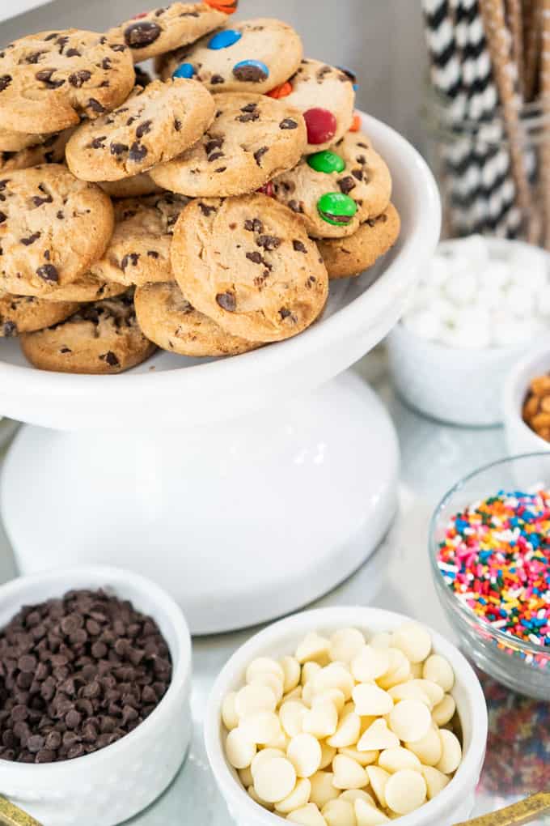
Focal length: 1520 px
### Now find how far the mini chocolate chip cookie @ column 249, row 266 is from the cookie with m&m candies @ column 240, row 57.
~3.8 inches.

### How far does the cookie with m&m candies @ column 240, row 57 lie from the point of view of this shot?
~23.9 inches.

### Camera-to-mini chocolate chip cookie @ column 249, row 266 range?
~22.3 inches.

